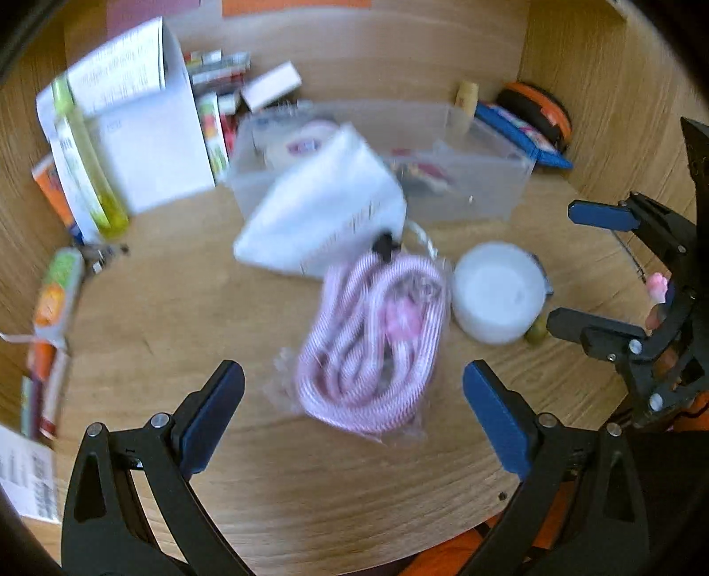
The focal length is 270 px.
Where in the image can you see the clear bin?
[487, 195]

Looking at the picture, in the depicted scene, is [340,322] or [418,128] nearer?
[340,322]

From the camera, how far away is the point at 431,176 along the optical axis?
0.619 feet

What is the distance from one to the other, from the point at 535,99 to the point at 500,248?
0.363 metres

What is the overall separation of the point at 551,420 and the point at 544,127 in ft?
1.467

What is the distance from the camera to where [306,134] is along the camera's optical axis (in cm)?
21.3

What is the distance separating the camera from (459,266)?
0.168 metres

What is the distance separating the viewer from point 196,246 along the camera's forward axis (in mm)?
218

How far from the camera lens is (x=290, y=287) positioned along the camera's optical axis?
0.638ft

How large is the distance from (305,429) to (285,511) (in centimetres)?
5.2

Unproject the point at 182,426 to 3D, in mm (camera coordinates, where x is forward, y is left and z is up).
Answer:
(61, 51, -41)

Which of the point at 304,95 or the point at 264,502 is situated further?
the point at 304,95

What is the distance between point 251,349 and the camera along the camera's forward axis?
16.3 cm

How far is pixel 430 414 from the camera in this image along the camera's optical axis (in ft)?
0.466

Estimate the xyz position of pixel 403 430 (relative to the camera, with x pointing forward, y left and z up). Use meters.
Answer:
(0.136, -0.027, -0.080)

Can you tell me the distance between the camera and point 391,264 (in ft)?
0.545

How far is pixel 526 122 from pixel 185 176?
508 millimetres

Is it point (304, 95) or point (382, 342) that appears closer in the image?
point (382, 342)
